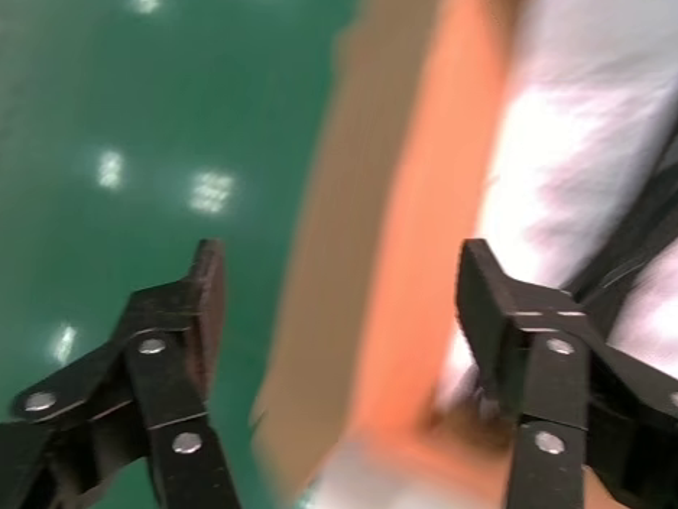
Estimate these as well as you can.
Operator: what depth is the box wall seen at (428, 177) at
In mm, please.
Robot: 278 mm.
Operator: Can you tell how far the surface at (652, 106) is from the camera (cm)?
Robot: 26.1 cm.
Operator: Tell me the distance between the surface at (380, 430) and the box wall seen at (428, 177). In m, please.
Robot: 0.112 m.
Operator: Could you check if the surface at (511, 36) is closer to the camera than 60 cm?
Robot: Yes.
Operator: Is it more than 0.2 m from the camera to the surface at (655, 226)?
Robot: Yes.
